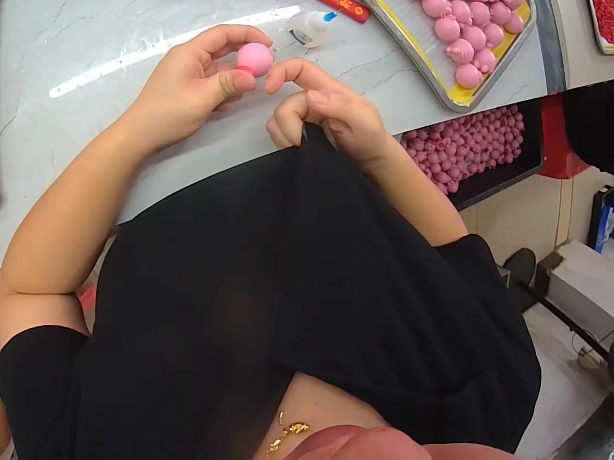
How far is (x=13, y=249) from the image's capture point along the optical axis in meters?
0.225

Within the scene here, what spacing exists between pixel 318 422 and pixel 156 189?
9.50 inches

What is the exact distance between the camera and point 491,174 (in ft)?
3.186

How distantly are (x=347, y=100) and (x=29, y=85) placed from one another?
0.300 m

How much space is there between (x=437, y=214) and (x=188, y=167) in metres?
0.255

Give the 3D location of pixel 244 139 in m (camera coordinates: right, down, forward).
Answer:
(-0.056, -0.084, 0.307)

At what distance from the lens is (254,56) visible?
0.789ft

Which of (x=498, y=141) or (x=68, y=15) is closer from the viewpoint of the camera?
(x=68, y=15)

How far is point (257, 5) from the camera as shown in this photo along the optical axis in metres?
0.276

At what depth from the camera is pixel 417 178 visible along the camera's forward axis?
32.5 centimetres

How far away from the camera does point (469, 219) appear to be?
1.519 m

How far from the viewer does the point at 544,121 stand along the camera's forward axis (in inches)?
36.77

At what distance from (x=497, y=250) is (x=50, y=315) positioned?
2317mm

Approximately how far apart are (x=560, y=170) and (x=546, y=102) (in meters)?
0.296

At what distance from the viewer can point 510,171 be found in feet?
3.176

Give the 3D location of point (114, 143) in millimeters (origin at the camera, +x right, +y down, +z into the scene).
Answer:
(-145, -66, 225)

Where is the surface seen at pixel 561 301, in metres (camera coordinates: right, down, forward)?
(1.636, 0.449, 1.693)

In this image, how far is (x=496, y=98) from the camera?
1.309 ft

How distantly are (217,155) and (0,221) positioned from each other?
0.266 metres
